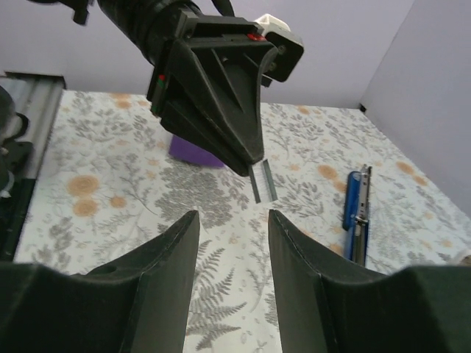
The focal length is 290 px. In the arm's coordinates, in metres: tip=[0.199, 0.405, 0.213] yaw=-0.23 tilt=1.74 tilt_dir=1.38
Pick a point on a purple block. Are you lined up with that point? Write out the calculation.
Purple block: at (184, 150)
Spot straight below the gripper: below the image
Error right in the image ≈ -0.048 m
Error up in the image ≈ 0.274 m
Image right, in the arm's axes = (cos(yaw), sin(yaw)) = (cos(-0.23), sin(-0.23)) = (0.974, -0.228)
Image up, in the arm's axes = (-sin(yaw), cos(yaw)) = (0.228, 0.974)
Move = error right × image right + error up × image up = -0.048 × (0.974, -0.228) + 0.274 × (0.228, 0.974) = (0.016, 0.278) m
New position = tip + move = (0.199, 0.405) + (0.016, 0.278) = (0.215, 0.683) m
Distance to move = √(0.016² + 0.278²) = 0.278 m
Lined up (within 0.02 m)? 0.278 ≥ 0.02, so no
